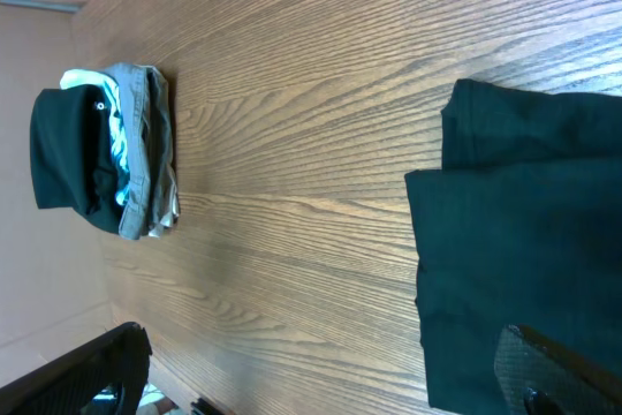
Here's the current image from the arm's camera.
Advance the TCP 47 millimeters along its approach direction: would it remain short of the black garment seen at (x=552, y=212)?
yes
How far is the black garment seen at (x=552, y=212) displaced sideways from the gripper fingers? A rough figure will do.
127 millimeters right
